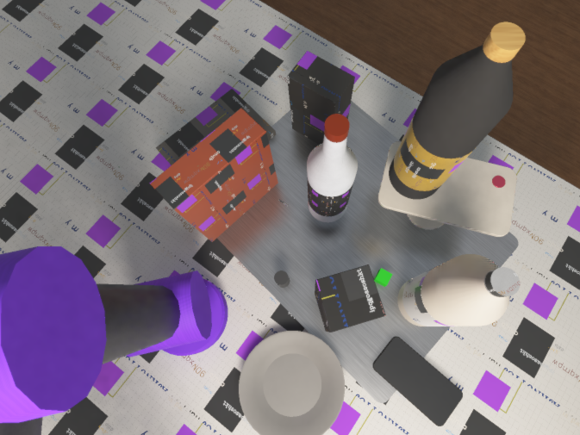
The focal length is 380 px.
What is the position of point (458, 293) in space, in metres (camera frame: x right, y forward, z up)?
(0.196, 0.430, -0.088)

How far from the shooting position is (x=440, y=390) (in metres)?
0.626

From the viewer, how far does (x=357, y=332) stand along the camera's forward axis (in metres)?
0.668

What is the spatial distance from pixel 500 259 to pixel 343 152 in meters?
0.410

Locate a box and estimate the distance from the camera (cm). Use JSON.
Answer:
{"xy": [348, 299], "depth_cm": 48.1}

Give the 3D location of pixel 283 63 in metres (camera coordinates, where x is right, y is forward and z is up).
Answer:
(-0.013, 0.839, 0.342)

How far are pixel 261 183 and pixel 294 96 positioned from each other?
0.546 feet

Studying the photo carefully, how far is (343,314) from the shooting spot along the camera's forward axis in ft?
1.562

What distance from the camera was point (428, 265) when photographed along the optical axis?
69.4 cm

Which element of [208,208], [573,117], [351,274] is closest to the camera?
[351,274]

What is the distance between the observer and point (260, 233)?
28.74 inches

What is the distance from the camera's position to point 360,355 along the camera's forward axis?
2.157 ft

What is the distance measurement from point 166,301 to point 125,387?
0.295 m

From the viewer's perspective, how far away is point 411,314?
0.613 m

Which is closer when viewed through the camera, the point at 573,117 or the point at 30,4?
the point at 30,4

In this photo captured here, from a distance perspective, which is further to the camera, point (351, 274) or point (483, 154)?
point (483, 154)

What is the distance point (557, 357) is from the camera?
2.094 ft

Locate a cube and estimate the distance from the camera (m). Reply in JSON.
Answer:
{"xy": [383, 277], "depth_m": 0.670}

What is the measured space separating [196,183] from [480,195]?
0.448 m

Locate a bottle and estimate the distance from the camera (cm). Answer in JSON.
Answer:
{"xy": [457, 113], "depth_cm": 38.0}
